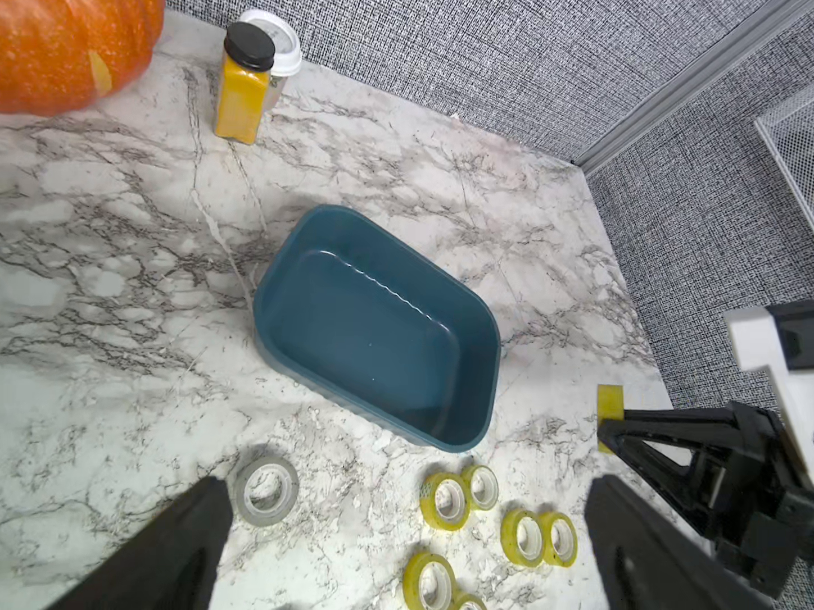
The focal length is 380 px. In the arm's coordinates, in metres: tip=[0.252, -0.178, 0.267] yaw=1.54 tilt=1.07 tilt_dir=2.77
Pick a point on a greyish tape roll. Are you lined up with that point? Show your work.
Greyish tape roll: at (267, 489)
Spot straight below the gripper: (228, 500)
Offset right in the picture ≈ 0.029 m
Offset up in the picture ≈ 0.007 m
Picture right, in the arm's axes = (cos(yaw), sin(yaw)) = (cos(1.54), sin(1.54)) = (0.031, 1.000)
Picture up, in the arm's axes = (-sin(yaw), cos(yaw)) = (-1.000, 0.031)
Move = offset right × picture right + offset up × picture up = 0.029 × (0.031, 1.000) + 0.007 × (-1.000, 0.031) = (-0.006, 0.029) m
New position = tip + move = (0.252, -0.178) + (-0.006, 0.029) = (0.246, -0.149) m
Distance to move = √((-0.006)² + 0.029²) = 0.030 m
Lined up (within 0.02 m)? 0.030 ≥ 0.02, so no
